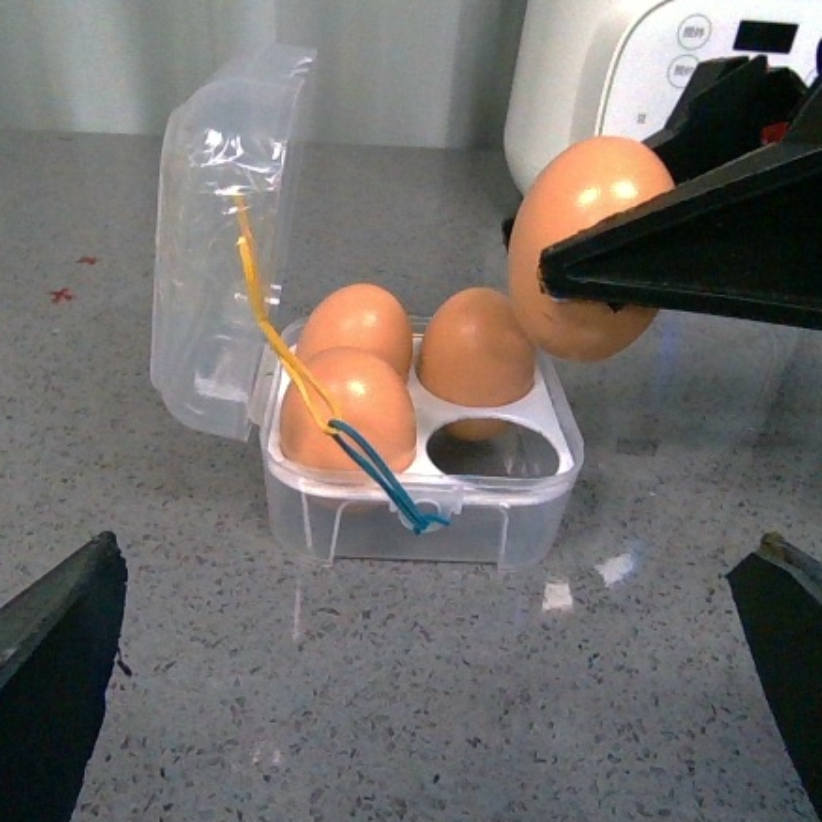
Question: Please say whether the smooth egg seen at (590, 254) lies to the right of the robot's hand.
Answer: Yes

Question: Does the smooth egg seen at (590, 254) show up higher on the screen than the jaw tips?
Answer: Yes

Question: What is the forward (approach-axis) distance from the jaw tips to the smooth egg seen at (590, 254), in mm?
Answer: 75 millimetres

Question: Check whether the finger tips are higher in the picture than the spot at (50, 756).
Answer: Yes

